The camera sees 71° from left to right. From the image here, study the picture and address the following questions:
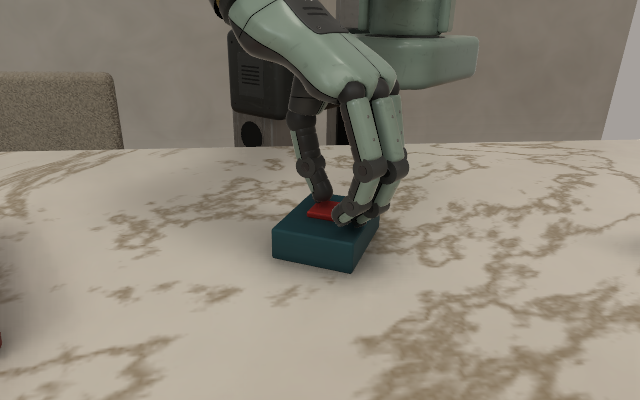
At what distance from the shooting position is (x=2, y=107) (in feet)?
3.046

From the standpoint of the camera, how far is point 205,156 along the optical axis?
0.549m

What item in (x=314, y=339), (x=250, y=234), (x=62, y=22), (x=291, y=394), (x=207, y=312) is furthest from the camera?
(x=62, y=22)

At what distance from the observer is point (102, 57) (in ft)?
11.566

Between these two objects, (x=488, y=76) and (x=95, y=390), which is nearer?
(x=95, y=390)

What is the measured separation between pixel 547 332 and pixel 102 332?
0.805 feet

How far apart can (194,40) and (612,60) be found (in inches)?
145.91

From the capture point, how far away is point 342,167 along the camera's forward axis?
1.700 ft

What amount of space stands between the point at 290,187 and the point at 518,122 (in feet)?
13.982

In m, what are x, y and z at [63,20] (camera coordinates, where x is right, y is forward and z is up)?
(-1.938, 3.394, 1.356)

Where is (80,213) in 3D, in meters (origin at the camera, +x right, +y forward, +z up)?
(-0.207, 0.387, -0.012)

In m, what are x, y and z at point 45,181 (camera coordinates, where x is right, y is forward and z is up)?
(-0.280, 0.459, 0.019)

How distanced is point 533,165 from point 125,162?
48.2 cm

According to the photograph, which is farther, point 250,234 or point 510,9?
point 510,9

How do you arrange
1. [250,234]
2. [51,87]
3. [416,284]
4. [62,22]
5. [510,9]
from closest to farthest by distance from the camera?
[416,284] < [250,234] < [51,87] < [62,22] < [510,9]

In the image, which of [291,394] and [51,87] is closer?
[291,394]

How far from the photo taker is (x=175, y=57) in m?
3.596

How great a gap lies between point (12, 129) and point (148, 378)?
95.6 centimetres

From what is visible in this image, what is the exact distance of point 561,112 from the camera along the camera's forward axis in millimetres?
4228

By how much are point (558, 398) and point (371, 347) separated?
0.089m

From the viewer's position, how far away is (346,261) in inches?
11.80

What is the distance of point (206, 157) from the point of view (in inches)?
21.46

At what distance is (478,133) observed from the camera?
4.196 metres
